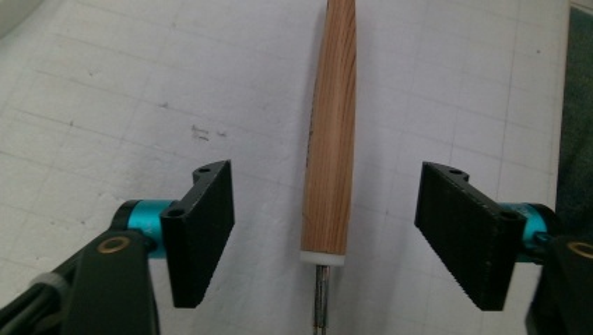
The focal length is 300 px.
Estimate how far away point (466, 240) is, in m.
0.08
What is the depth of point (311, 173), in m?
0.11
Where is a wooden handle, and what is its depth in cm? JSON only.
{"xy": [327, 177], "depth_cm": 11.2}
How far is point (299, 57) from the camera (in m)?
0.15
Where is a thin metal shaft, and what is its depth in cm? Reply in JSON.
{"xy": [322, 274], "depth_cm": 11.3}
